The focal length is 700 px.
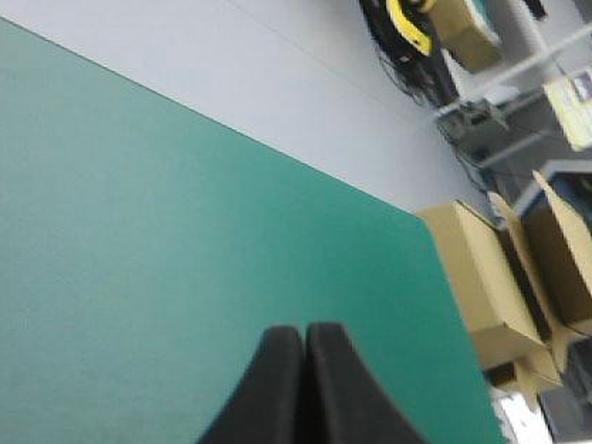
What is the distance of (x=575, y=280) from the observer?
155.0 centimetres

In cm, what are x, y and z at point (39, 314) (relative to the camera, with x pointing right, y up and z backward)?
(-15.9, -5.7, -44.0)

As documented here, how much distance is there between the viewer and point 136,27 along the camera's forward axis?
2071mm

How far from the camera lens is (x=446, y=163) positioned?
14.041 feet

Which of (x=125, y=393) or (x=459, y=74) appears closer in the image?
(x=125, y=393)

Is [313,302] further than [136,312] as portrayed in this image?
Yes

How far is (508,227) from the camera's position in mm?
1629

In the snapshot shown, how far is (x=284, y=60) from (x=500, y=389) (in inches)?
67.55

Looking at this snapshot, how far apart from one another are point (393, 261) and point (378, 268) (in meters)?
0.054

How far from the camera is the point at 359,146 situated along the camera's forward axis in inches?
124.48

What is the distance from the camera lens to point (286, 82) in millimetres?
2780

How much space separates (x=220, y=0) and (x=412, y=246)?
1.874 metres

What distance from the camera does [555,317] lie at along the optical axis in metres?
1.574

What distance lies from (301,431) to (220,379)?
0.470m

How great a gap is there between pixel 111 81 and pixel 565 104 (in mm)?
4197

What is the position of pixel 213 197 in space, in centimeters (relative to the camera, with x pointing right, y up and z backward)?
(-7.7, 2.3, -65.3)

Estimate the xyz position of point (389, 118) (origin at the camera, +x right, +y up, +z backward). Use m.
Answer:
(0.493, 0.547, -3.671)

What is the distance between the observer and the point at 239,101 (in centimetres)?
239.3

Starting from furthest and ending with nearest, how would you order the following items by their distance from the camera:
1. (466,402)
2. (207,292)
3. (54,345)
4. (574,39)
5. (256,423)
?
1. (574,39)
2. (466,402)
3. (207,292)
4. (54,345)
5. (256,423)

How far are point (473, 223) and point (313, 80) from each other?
1672 mm

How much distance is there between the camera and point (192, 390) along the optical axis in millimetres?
523

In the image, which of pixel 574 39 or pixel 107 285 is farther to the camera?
pixel 574 39

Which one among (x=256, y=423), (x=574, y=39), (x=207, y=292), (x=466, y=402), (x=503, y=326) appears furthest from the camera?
(x=574, y=39)
